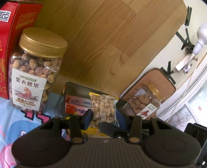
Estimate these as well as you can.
Of the brown bag at 165,83 and pixel 58,81, nearest the camera position is pixel 58,81.
Of pixel 131,38 and pixel 42,30, nearest the camera position is pixel 42,30.
Of pixel 166,125 and pixel 162,90, nearest the camera position is pixel 166,125.
Of pixel 169,82 and pixel 138,30, nearest the camera position is pixel 138,30.
The distance separating pixel 162,90 and the brown bag at 165,83 is roughly 49 millimeters.
The Euclidean distance from pixel 58,81 to pixel 42,30 measures 165 millimeters.
